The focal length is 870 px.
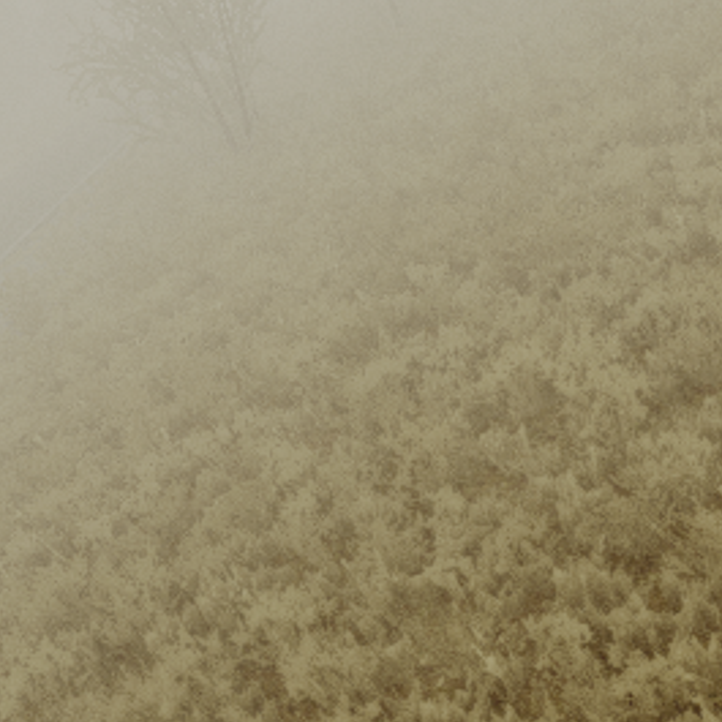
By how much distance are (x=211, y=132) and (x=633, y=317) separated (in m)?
15.3

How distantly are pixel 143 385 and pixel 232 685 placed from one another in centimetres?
514

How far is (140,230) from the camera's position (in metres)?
15.7

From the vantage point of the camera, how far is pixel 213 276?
512 inches

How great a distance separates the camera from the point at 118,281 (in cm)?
1327

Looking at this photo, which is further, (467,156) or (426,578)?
(467,156)

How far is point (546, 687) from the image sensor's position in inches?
198

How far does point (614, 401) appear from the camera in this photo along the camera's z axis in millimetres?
6251

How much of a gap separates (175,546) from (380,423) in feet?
7.23

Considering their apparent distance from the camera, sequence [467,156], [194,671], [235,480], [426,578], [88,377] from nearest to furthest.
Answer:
[194,671]
[426,578]
[235,480]
[88,377]
[467,156]

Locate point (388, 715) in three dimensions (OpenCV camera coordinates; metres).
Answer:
(0.14, 2.17, 5.37)

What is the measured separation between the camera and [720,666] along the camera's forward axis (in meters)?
4.66

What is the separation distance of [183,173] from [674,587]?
1578cm

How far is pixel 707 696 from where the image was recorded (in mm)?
4534

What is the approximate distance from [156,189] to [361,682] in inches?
547

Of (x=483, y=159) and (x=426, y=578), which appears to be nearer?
(x=426, y=578)

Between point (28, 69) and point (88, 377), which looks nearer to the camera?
point (88, 377)

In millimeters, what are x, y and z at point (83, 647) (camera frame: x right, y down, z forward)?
(-2194, 2237, 6616)

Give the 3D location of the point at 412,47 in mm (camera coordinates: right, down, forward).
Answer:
(991, -6551, 18488)

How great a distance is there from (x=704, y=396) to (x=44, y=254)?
1413 cm

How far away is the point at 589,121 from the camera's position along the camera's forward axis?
10.6 m

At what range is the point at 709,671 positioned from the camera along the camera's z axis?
4.62 m

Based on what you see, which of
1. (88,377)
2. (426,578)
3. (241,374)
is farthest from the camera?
(88,377)
